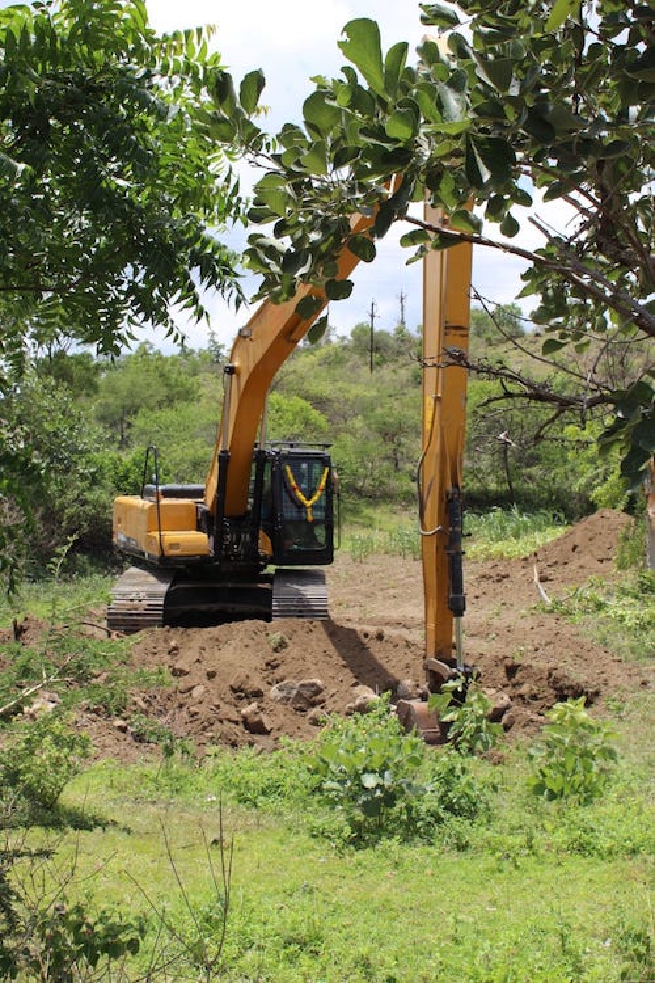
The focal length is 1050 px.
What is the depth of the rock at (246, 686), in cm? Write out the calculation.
Edges: (229, 688), (262, 688)
True span ≈ 31.5 cm
Span in pixels = 262 - 229 = 33 px
Distance from the camera = focal length × true span / span in pixels = 1050 × 31.5 / 33 = 1002.3 cm
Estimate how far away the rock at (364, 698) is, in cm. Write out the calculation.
Edges: (345, 712), (379, 696)
True span ≈ 33.7 cm
Span in pixels = √((379 - 345)² + (712 - 696)²) = 38 px
Distance from the camera = focal length × true span / span in pixels = 1050 × 33.7 / 38 = 931.2 cm
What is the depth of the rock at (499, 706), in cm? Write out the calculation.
Edges: (498, 691), (498, 722)
True span ≈ 27.0 cm
Span in pixels = 722 - 691 = 31 px
Distance from the camera = focal length × true span / span in pixels = 1050 × 27.0 / 31 = 914.5 cm
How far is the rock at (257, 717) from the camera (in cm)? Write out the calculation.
Edges: (247, 705), (262, 735)
True span ≈ 30.0 cm
Span in pixels = √((262 - 247)² + (735 - 705)²) = 34 px
Distance from the camera = focal length × true span / span in pixels = 1050 × 30.0 / 34 = 926.5 cm
